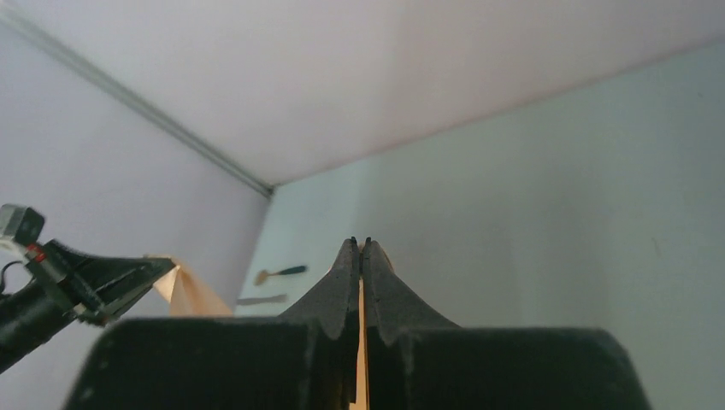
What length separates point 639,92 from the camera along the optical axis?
55.8cm

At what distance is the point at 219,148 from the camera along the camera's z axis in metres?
1.01

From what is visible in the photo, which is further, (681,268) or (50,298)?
(681,268)

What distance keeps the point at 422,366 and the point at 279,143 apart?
952 mm

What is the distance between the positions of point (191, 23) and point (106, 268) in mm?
494

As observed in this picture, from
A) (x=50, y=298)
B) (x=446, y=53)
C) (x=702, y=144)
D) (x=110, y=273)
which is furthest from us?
(x=446, y=53)

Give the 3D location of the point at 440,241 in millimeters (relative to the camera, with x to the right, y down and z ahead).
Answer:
(131, 63, 646)

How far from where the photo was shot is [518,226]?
570mm

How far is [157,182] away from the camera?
90.8 cm

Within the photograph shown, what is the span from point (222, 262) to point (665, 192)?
961 mm

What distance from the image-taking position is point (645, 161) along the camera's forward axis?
504mm

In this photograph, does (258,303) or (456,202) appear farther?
(258,303)

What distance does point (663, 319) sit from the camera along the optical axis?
1.343 feet

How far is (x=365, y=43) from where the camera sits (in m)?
0.65

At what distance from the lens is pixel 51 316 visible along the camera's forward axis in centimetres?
36.2

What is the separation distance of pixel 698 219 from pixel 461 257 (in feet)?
0.99

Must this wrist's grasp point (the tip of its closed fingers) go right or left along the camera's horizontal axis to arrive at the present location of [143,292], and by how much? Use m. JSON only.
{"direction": "left", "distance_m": 0.248}

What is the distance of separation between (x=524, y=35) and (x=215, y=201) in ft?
2.77

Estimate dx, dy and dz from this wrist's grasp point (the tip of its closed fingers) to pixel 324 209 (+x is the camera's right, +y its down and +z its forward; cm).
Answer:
(-9.9, -0.6, 74.8)

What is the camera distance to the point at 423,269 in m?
0.64

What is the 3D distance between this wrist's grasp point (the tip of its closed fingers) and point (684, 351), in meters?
0.44

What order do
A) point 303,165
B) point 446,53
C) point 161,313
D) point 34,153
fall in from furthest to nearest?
point 303,165 > point 161,313 > point 34,153 > point 446,53

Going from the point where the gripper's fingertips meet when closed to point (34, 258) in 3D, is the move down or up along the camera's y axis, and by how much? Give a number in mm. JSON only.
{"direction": "down", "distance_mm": 37}

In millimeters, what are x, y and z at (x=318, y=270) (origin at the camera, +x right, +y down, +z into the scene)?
(-102, 141, 800)

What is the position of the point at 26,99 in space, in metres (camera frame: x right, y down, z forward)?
(-0.677, -0.212, 0.730)

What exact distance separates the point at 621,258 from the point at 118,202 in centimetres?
96.2

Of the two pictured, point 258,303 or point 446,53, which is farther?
point 258,303
